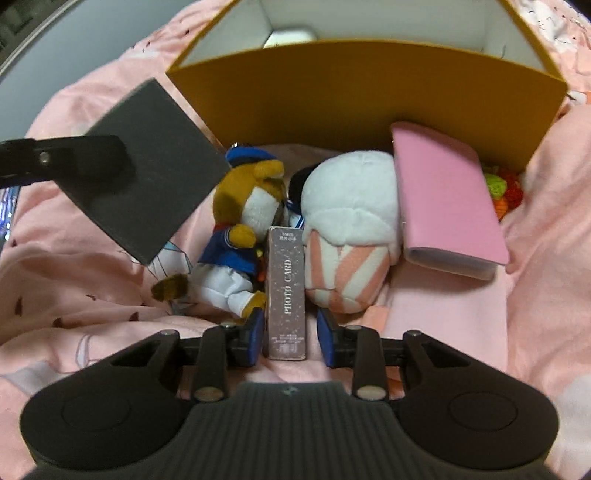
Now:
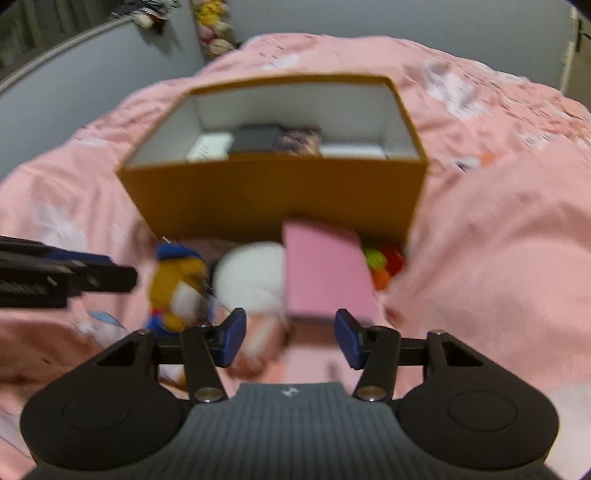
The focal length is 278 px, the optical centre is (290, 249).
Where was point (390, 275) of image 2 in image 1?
[508, 208]
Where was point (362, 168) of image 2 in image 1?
[494, 70]
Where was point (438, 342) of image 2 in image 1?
on the gripper
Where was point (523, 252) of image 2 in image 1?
out of view
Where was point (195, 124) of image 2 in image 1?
[261, 20]
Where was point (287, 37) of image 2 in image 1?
out of view
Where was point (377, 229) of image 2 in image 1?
[497, 149]
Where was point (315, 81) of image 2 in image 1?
out of view
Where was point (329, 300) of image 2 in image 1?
[456, 232]
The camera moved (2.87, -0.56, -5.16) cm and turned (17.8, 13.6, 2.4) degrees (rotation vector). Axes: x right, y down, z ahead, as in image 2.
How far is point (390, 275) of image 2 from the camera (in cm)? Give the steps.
Same point in image 1: (508, 208)
Lens distortion: too large to triangulate
Depth by eye ≈ 25.4 cm
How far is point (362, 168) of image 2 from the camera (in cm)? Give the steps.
Same point in image 1: (494, 70)
Lens distortion: too large to triangulate
Depth by eye ≈ 20.4 cm
